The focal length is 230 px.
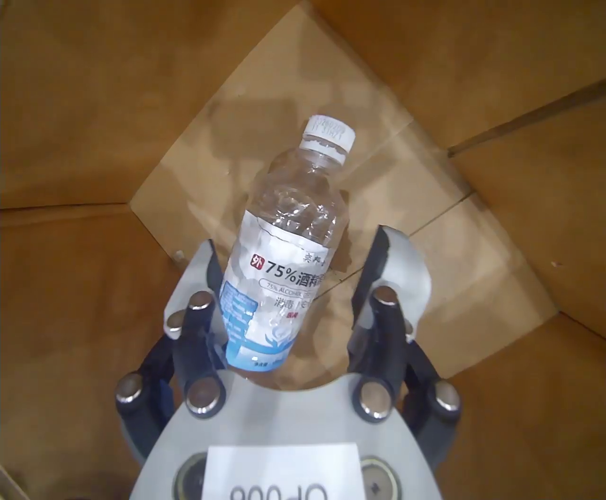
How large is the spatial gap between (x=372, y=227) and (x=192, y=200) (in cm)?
14.6

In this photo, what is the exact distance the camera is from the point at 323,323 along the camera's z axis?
0.185 meters

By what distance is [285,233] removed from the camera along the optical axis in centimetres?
11.6

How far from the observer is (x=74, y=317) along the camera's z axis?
12.2cm

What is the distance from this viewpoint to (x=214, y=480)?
4.6 cm

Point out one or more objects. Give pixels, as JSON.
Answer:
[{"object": "box", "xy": [95, 118]}]

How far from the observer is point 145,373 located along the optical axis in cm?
7.6

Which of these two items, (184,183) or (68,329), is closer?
(68,329)

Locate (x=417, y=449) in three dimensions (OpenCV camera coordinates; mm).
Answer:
(30, 52, 52)

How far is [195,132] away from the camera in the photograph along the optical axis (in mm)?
177

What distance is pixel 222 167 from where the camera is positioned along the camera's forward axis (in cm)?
17.8

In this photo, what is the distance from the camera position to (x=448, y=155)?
14.3 cm

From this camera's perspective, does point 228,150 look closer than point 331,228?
No

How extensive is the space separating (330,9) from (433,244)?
16.3cm

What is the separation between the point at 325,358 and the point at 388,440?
0.149 metres

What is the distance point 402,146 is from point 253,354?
0.162m

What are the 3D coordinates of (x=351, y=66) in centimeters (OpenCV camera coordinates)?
(3.6, -11.5, 14.4)
